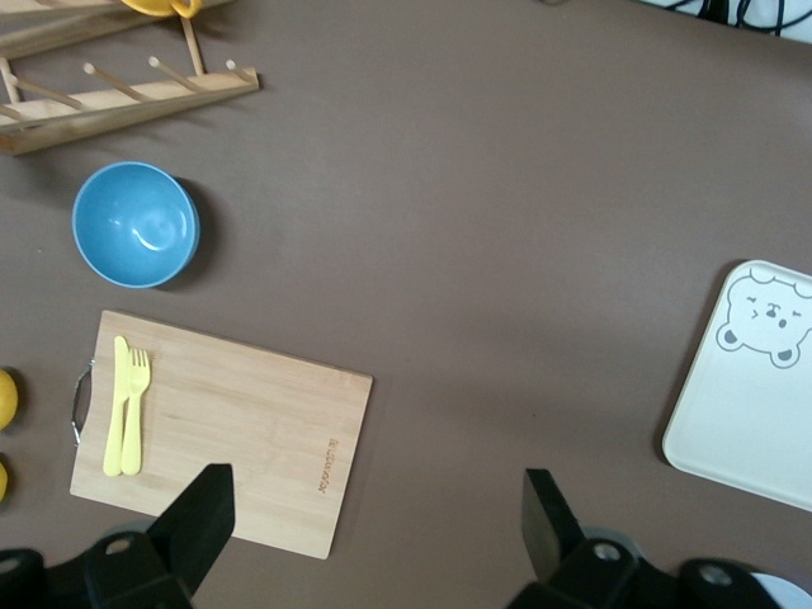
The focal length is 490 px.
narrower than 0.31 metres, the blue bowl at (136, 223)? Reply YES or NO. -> YES.
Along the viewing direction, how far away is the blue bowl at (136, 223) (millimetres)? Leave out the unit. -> 557
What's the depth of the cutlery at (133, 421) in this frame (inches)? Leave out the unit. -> 22.8
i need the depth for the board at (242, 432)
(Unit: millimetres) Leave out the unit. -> 584
